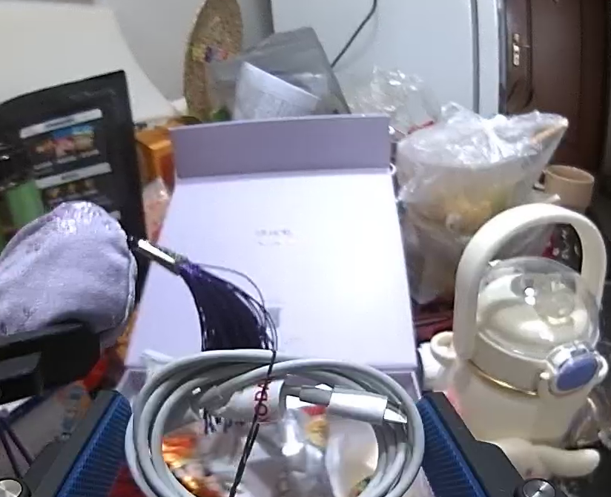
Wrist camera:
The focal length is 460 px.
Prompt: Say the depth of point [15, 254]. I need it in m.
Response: Roughly 0.13 m.

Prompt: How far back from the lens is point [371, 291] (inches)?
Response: It's roughly 14 in from the lens.

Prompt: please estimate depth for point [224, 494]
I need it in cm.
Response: Approximately 24 cm.

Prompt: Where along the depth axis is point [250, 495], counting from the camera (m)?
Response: Looks like 0.28 m.

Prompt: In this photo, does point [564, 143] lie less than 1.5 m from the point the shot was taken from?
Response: Nope

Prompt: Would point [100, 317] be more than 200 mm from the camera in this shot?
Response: Nope

